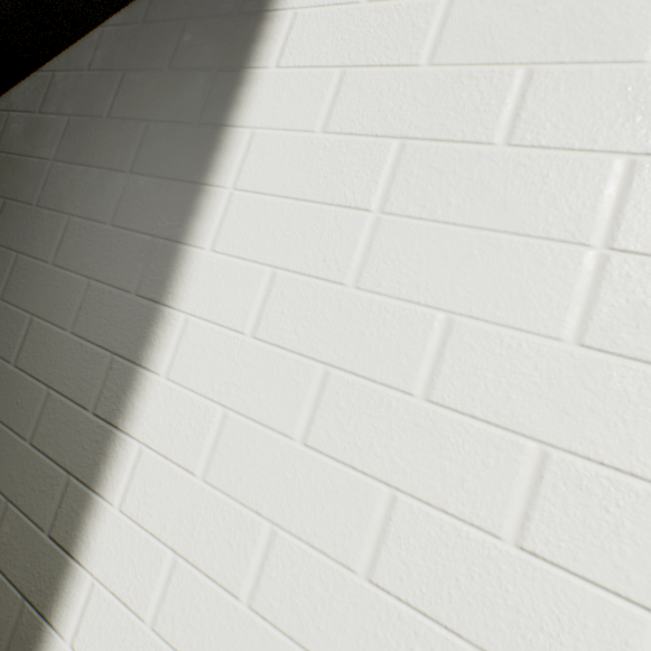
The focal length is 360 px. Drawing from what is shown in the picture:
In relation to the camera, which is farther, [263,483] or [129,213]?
[129,213]

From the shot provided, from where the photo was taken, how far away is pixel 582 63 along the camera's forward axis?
64 cm

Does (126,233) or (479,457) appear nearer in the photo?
(479,457)

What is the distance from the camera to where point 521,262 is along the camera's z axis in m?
0.62

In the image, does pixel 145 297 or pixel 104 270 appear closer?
pixel 145 297

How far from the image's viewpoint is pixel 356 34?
2.78 feet

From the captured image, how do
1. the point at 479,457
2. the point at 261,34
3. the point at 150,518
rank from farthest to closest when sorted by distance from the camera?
the point at 261,34, the point at 150,518, the point at 479,457

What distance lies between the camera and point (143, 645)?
2.58ft

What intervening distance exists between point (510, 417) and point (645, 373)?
8.0 inches

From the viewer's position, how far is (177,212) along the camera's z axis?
0.98 metres

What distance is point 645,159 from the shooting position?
0.57 meters

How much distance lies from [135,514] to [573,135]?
3.96ft

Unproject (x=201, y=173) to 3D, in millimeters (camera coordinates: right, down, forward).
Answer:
(-329, -405, 969)

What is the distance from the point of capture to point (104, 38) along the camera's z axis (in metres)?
1.27

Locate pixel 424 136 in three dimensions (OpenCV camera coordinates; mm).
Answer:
(204, -389, 734)

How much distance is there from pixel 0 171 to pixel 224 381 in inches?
52.3

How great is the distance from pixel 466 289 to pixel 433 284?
62 mm

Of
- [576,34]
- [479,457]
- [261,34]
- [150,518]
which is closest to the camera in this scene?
[479,457]

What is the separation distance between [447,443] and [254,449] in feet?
1.30

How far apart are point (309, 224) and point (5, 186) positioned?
1.29m

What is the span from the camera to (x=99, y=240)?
1088mm

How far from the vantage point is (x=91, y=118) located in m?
1.21

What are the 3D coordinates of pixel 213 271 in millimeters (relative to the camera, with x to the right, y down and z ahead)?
(-274, -132, 893)
